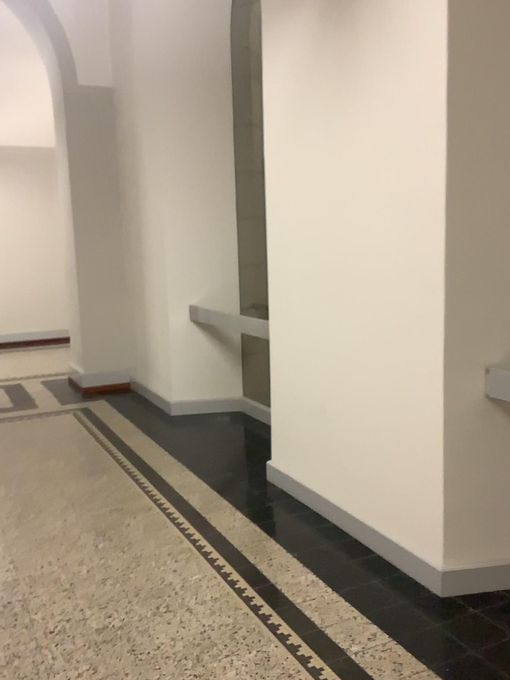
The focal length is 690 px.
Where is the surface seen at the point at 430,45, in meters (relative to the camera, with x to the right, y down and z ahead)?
(0.68, -1.14, 2.67)

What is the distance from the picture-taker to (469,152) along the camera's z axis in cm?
271

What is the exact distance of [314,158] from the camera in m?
3.53

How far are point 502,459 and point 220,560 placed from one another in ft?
4.48

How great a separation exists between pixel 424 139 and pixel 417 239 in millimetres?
401

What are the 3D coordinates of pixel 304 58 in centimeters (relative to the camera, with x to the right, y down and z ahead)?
(25, -145, 355)

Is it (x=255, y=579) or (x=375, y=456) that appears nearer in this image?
(x=255, y=579)

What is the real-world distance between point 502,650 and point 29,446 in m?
3.57

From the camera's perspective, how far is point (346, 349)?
11.3 feet

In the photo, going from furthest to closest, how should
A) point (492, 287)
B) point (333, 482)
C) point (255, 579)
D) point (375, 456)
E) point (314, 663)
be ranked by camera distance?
point (333, 482) > point (375, 456) > point (255, 579) > point (492, 287) > point (314, 663)

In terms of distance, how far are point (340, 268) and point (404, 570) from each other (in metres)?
1.44

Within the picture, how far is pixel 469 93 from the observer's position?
8.82ft

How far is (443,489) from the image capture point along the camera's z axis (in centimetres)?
287

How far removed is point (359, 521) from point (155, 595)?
1067 mm

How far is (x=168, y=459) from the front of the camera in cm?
469

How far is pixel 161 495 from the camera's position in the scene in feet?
13.4

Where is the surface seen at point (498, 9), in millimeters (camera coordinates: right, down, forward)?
(932, -1264, 2640)

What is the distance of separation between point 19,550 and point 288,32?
3.01m

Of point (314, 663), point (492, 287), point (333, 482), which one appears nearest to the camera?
point (314, 663)

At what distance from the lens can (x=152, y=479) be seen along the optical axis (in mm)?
4347

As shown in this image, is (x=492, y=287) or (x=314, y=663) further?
(x=492, y=287)

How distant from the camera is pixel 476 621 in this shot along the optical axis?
8.81 feet
